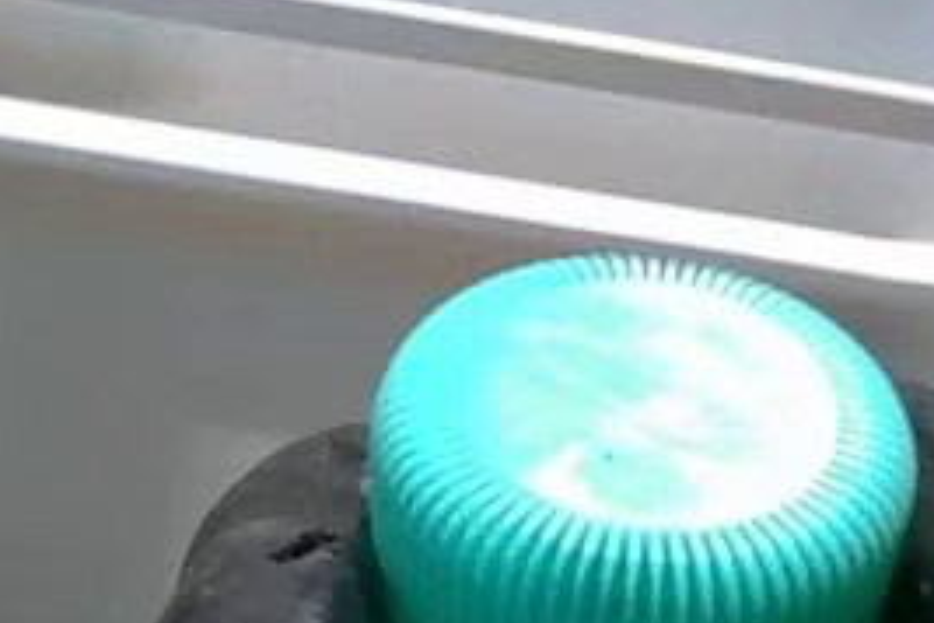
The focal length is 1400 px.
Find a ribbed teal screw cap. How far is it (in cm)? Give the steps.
Location: (645, 470)
Opposite edges: (372, 528), (904, 528)
Span in pixels = 904 - 372 = 532 px
Real span: about 2.8 cm
Depth = focal length * real span / span in pixels = 1400 * 2.8 / 532 = 7.4 cm
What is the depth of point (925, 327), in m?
0.408
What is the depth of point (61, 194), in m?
0.426
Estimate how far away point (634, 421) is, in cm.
7.6
